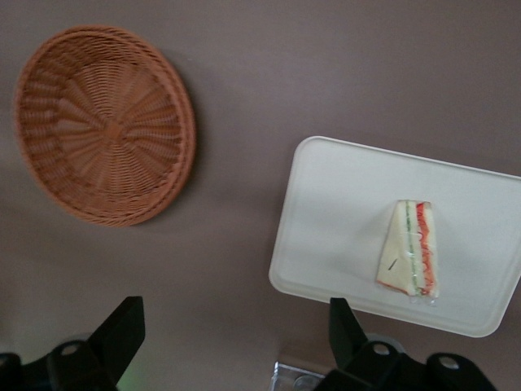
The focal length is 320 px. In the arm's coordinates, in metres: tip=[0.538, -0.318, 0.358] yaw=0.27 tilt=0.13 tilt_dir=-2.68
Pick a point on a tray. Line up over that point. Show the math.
Tray: at (346, 186)
Where the gripper would land: (282, 190)
Error right in the picture: about 0.098 m
Error up in the picture: about 0.007 m
Picture right, in the arm's axes = (cos(yaw), sin(yaw)) = (cos(0.27), sin(0.27)) = (0.964, 0.267)
Picture up, in the arm's axes = (-sin(yaw), cos(yaw)) = (-0.267, 0.964)
Move = error right * picture right + error up * picture up = 0.098 * (0.964, 0.267) + 0.007 * (-0.267, 0.964) = (0.093, 0.033) m
New position = tip + move = (0.538, -0.318) + (0.093, 0.033) = (0.631, -0.285) m
Distance to move = sqrt(0.093^2 + 0.033^2) = 0.099 m
Lined up to begin with (within 0.02 m)? 0.099 >= 0.02, so no
